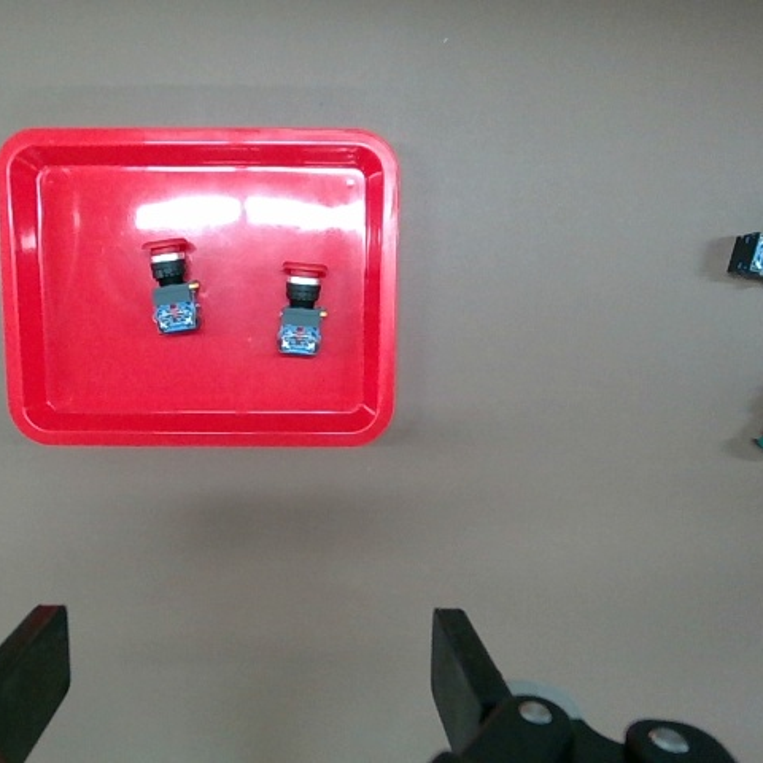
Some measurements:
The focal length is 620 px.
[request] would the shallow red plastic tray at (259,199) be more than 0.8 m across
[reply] no
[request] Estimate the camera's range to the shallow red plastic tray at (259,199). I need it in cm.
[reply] 53.1
